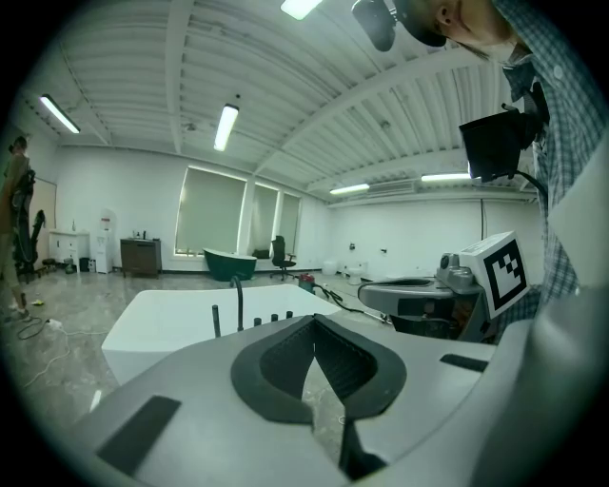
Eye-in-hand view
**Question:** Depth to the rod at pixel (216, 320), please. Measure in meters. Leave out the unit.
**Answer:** 0.539

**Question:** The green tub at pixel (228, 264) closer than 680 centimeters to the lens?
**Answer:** Yep

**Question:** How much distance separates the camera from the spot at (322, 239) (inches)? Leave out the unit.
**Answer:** 210.7

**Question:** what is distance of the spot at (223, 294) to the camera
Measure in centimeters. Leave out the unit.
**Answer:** 113.1

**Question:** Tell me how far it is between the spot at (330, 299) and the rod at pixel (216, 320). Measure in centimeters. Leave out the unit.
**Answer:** 258.3

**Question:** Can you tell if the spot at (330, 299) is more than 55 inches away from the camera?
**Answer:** Yep

